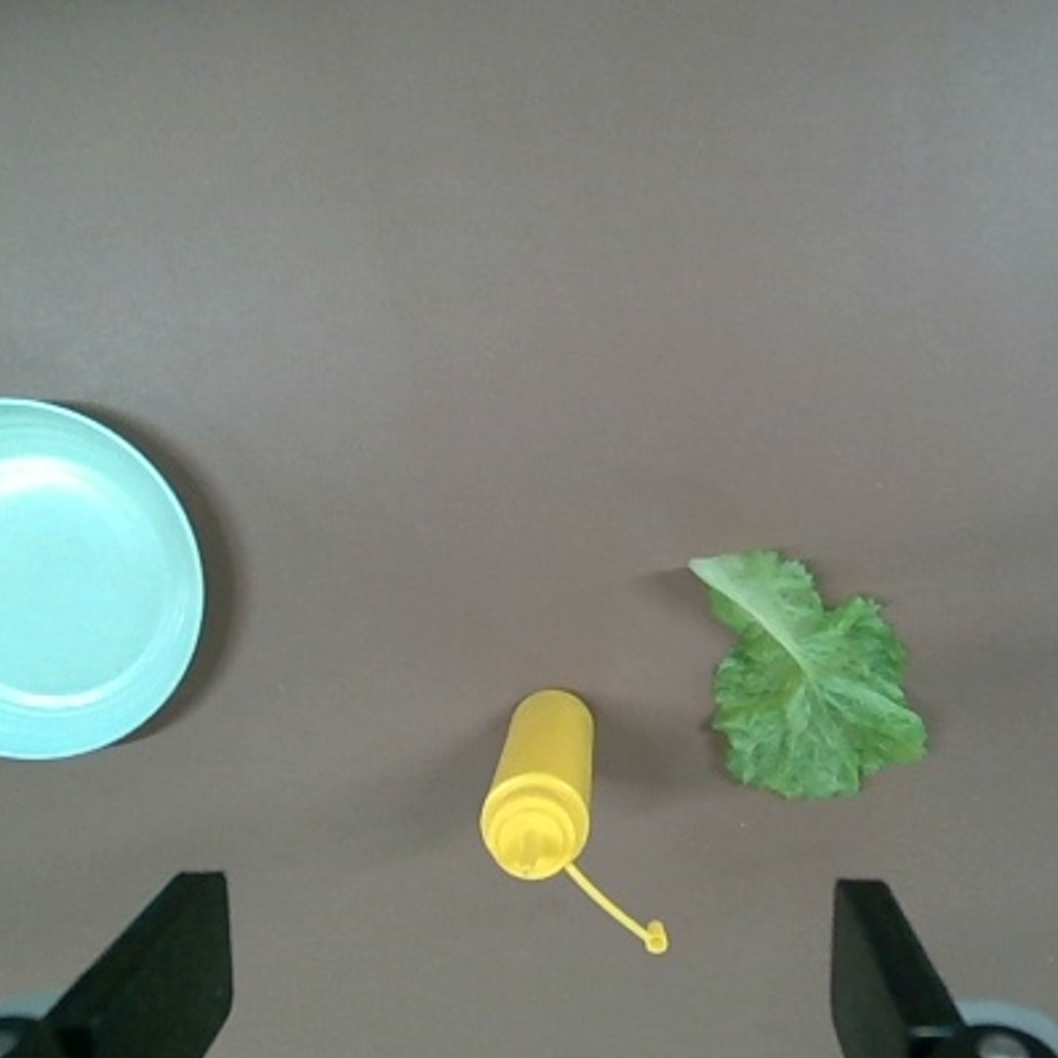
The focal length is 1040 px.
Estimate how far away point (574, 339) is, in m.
0.559
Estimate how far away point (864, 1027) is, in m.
0.129
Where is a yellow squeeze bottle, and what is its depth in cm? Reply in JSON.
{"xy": [534, 819], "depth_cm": 44.1}
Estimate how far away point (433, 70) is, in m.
0.538
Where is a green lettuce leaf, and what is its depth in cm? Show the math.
Location: (811, 712)
Edges: (796, 561), (828, 796)
Size in the image = √((828 - 796)² + (796 - 561)²) = 237 px
True size ≈ 13.9 cm
Distance = focal length × true size / size in the image = 1040 × 13.9 / 237 = 61.0 cm
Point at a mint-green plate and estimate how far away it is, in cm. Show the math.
Location: (19, 576)
Edges: (18, 401), (18, 758)
Size in the image = 758 - 401 = 357 px
True size ≈ 19.8 cm
Distance = focal length × true size / size in the image = 1040 × 19.8 / 357 = 57.7 cm
